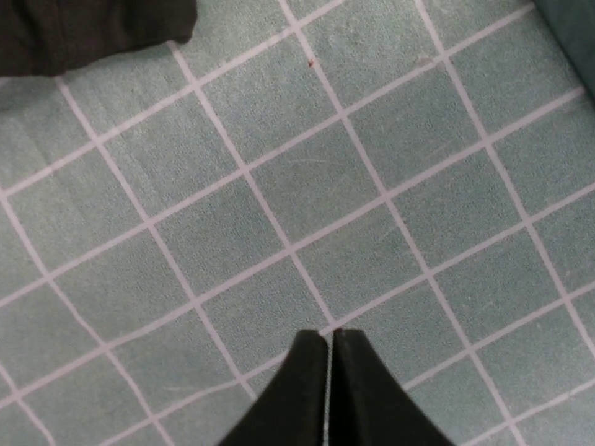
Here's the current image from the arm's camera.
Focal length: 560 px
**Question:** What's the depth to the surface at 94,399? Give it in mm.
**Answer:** Its depth is about 256 mm.

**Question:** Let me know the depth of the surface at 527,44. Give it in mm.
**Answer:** About 223 mm from the camera.

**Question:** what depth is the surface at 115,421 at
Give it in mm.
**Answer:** Maybe 257 mm.

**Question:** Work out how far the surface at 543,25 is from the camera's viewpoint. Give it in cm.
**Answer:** It's 22.0 cm away.

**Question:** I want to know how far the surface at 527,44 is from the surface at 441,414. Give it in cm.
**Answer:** I get 16.2 cm.

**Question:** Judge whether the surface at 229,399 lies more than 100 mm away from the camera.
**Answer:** Yes.

